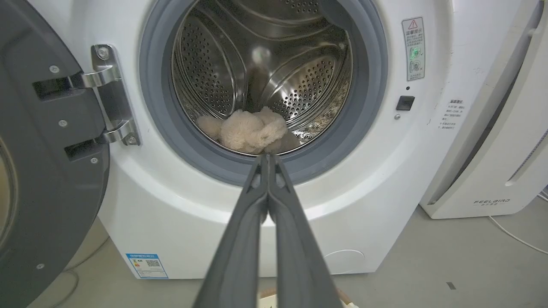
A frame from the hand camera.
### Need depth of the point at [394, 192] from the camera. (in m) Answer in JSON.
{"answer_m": 0.381}

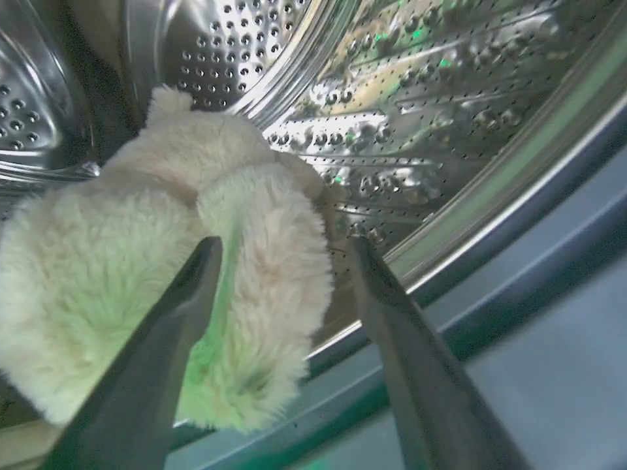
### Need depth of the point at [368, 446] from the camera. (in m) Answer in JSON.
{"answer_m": 0.128}

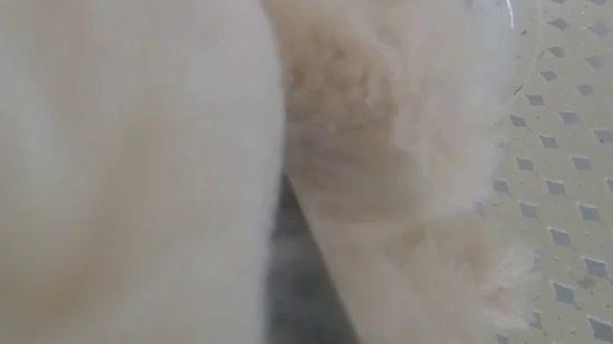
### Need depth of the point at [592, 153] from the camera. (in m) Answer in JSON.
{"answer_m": 0.218}

